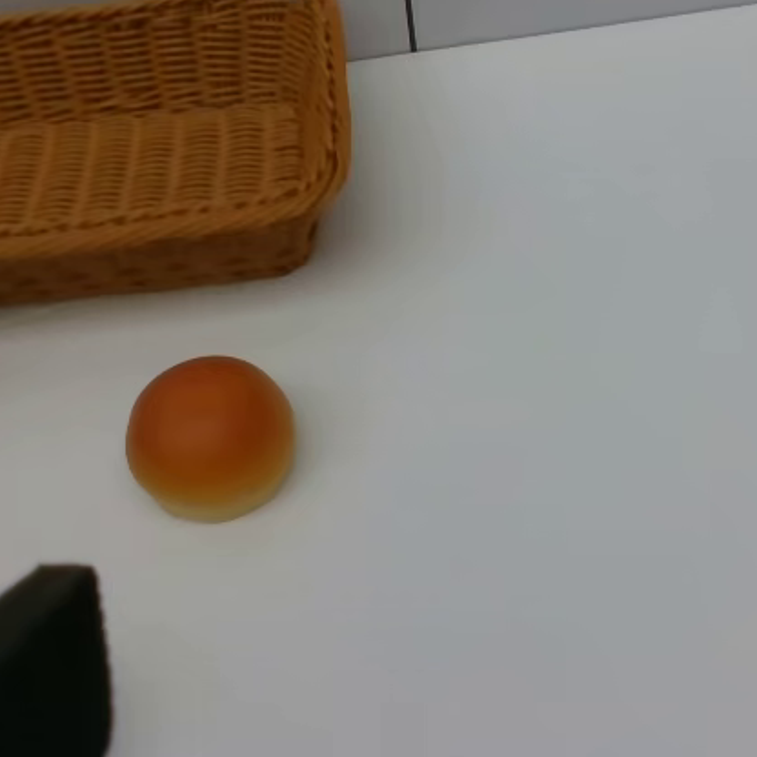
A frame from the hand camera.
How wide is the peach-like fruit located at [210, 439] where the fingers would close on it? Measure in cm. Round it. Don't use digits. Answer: seven centimetres
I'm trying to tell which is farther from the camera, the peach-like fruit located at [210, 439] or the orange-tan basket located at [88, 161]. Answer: the orange-tan basket
